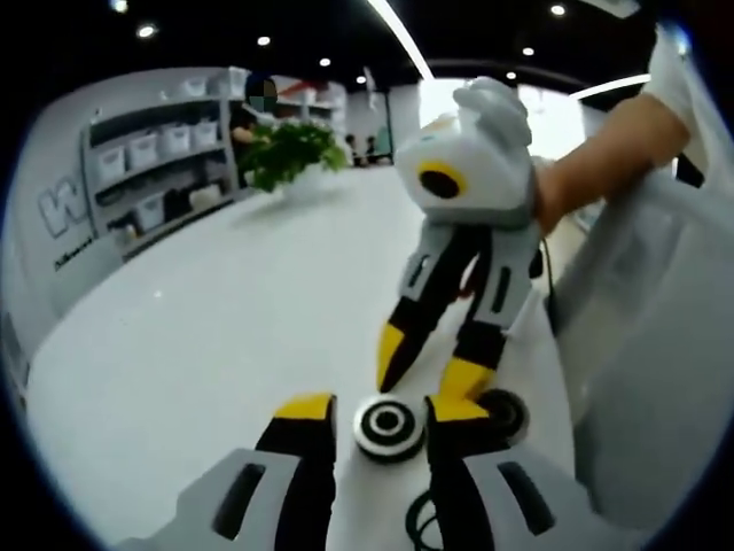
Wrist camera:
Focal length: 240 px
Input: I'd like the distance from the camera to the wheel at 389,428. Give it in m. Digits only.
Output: 0.119
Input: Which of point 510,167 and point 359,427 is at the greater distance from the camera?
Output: point 359,427
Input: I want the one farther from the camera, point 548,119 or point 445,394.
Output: point 548,119
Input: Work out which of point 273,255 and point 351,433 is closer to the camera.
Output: point 351,433
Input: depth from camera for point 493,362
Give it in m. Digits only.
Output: 0.113
